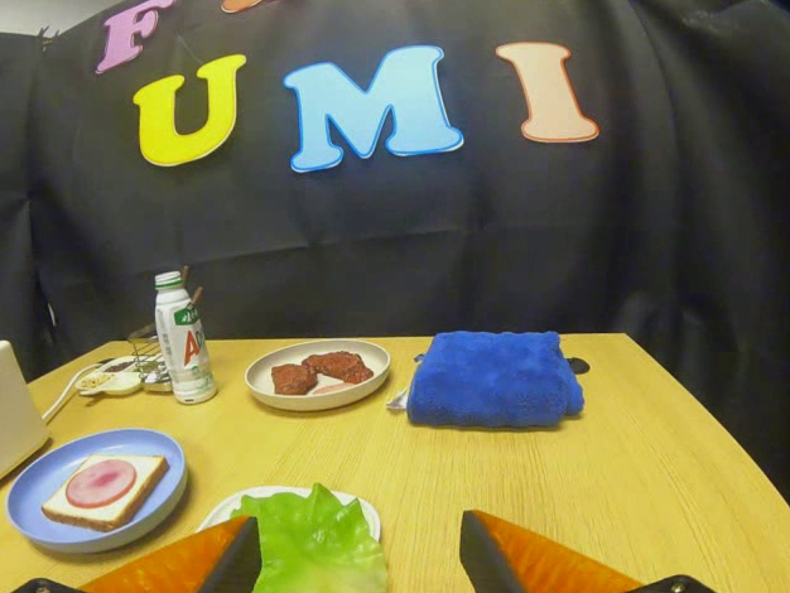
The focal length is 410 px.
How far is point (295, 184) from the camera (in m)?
0.77
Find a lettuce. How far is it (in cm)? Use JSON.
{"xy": [321, 577], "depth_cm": 19.9}
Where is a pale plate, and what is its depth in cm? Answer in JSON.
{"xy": [321, 400], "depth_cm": 48.6}
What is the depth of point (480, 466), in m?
0.35
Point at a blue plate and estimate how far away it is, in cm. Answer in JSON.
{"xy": [51, 466], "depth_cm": 33.7}
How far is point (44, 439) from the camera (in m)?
0.41
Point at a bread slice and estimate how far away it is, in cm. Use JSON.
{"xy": [107, 516], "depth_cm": 27.0}
